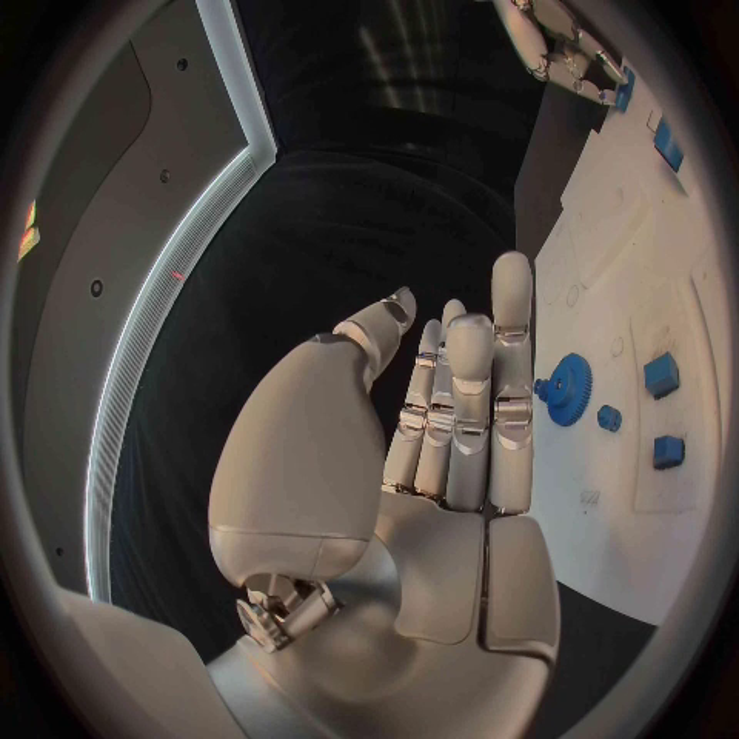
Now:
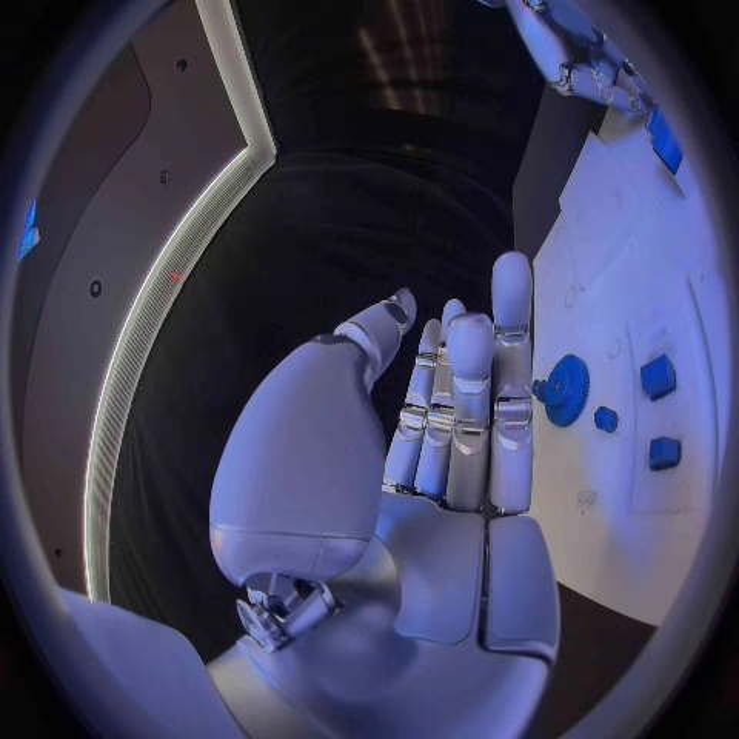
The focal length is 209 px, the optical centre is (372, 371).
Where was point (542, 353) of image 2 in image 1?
[544, 352]
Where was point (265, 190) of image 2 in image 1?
[266, 189]
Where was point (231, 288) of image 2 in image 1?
[232, 287]
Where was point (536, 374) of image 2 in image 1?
[538, 374]
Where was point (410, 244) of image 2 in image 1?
[411, 242]
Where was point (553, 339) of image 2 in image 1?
[555, 338]
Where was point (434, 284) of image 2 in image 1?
[435, 283]
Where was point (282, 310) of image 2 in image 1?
[283, 309]
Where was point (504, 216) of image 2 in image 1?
[505, 215]
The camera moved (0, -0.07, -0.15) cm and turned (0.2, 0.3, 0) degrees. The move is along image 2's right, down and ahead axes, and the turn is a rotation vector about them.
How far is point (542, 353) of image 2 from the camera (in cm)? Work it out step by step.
In image 1: (544, 352)
Lens distortion: too large to triangulate
Depth by eye ≈ 24.7 cm
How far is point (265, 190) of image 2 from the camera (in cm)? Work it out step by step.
In image 1: (266, 189)
Lens distortion: too large to triangulate
Depth by eye ≈ 96.1 cm
